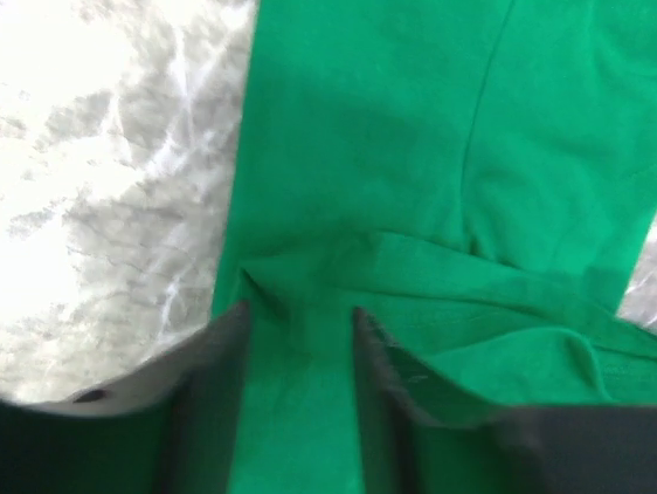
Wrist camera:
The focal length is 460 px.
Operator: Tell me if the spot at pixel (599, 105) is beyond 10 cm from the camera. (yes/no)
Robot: Yes
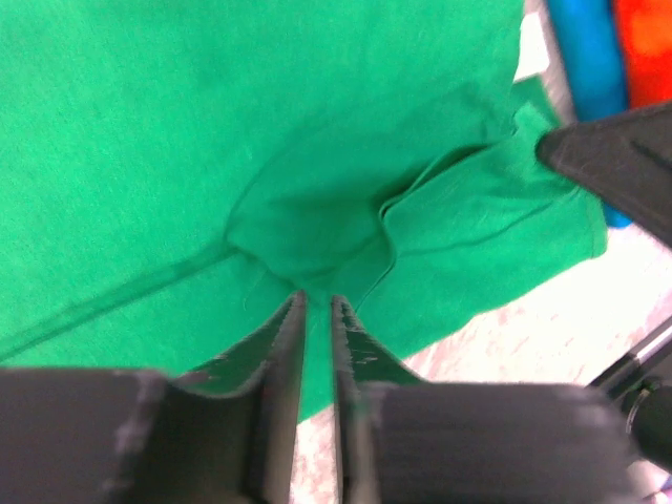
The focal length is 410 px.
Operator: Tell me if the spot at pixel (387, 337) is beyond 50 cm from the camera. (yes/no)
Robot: No
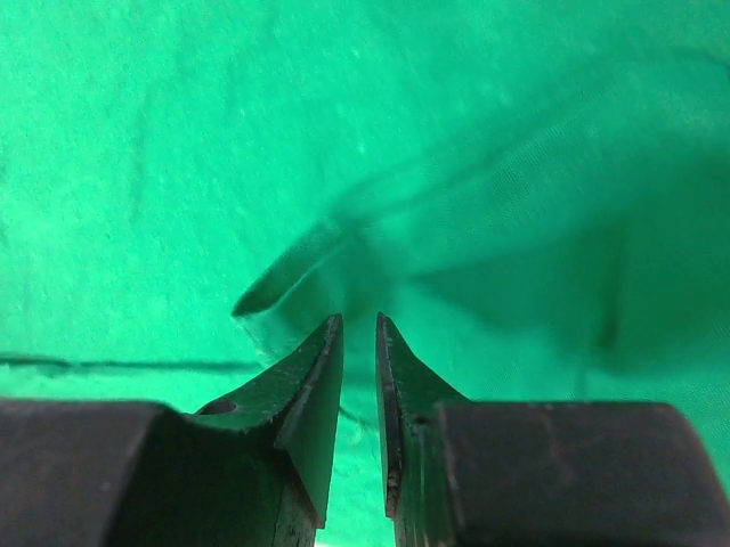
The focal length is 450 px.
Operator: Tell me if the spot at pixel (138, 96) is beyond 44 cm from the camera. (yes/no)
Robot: No
